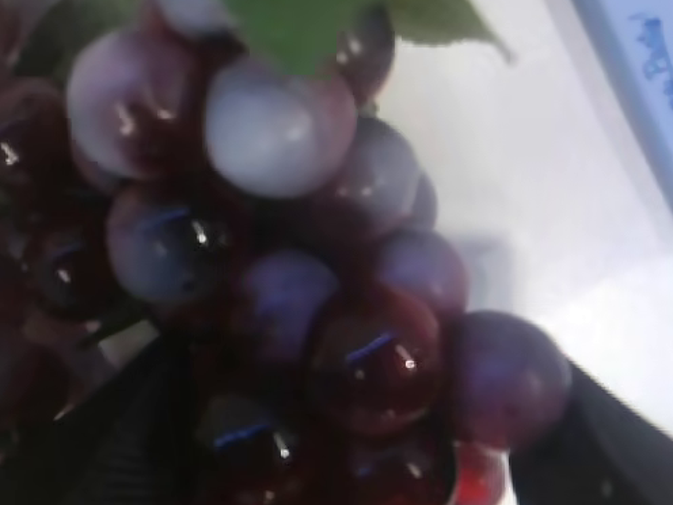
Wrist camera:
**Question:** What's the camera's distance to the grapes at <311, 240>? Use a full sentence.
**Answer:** The image puts the grapes at <311, 240> at a depth of 0.089 m.

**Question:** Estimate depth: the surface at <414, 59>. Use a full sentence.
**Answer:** From the lens, the surface at <414, 59> is about 0.128 m away.

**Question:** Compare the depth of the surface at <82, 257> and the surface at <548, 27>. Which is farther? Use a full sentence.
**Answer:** Out of the surface at <82, 257> and the surface at <548, 27>, the one further from the camera is the surface at <548, 27>.

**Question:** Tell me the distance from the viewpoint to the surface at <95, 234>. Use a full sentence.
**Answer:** From the lens, the surface at <95, 234> is about 0.096 m away.

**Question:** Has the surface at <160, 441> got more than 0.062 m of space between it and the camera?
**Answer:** Yes

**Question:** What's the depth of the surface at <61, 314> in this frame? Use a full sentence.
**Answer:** The surface at <61, 314> is at a depth of 0.098 m.

